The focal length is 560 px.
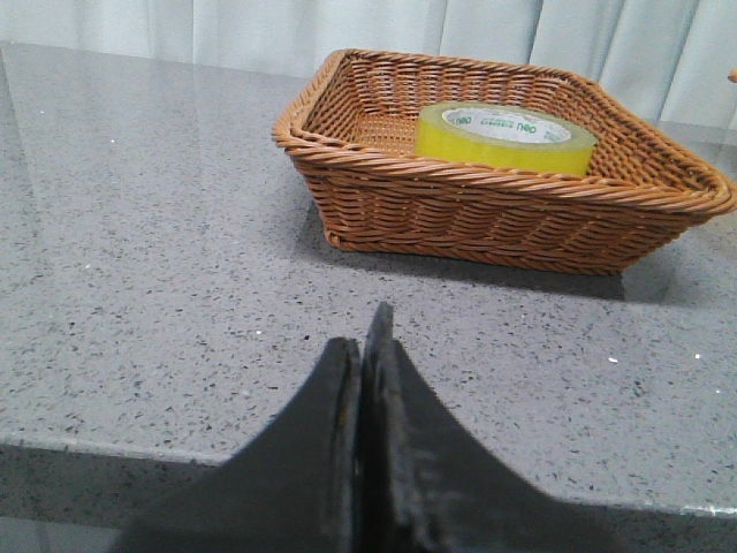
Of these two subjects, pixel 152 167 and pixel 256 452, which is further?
pixel 152 167

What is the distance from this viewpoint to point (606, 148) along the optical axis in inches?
16.57

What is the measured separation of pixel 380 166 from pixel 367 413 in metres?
0.176

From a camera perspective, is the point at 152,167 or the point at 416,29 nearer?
the point at 152,167

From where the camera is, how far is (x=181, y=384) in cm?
21.3

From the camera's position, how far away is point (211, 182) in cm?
39.3

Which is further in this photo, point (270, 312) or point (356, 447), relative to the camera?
point (270, 312)

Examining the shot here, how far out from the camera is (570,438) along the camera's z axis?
0.689ft

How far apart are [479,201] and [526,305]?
0.061 meters

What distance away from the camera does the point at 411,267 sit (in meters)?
0.313

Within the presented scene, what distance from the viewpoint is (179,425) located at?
19.5 centimetres

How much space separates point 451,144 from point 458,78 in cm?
26.1

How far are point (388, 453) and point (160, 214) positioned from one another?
11.63 inches

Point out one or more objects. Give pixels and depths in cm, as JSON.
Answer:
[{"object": "basket", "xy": [484, 220], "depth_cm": 28.9}]

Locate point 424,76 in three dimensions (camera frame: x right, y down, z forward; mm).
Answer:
(54, -173, 562)

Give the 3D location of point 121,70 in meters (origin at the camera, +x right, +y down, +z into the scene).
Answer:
(-0.290, -0.210, 0.665)

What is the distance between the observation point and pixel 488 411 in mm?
218

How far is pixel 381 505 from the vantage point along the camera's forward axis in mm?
75
